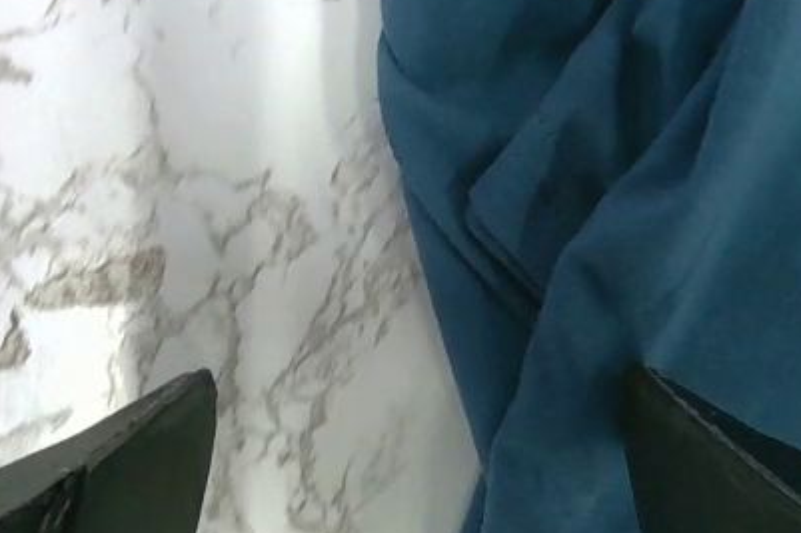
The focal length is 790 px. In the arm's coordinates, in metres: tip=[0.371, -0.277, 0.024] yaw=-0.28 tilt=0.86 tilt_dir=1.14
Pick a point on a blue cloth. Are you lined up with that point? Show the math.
Blue cloth: at (716, 104)
Going straight down, the gripper lands at: (406, 382)
Offset right in the image ≈ 0.050 m
Offset up in the image ≈ 0.052 m
Image right, in the arm's axes = (cos(yaw), sin(yaw)) = (cos(-0.28), sin(-0.28)) = (0.961, -0.276)
Image up, in the arm's axes = (-sin(yaw), cos(yaw)) = (0.276, 0.961)
Move = offset right * image right + offset up * image up = 0.050 * (0.961, -0.276) + 0.052 * (0.276, 0.961) = (0.062, 0.036) m
Goal = tip + move = (0.371, -0.277) + (0.062, 0.036) = (0.433, -0.241) m
Length of the move = sqrt(0.062^2 + 0.036^2) = 0.072 m
Lined up (within 0.02 m)? 0.072 >= 0.02, so no
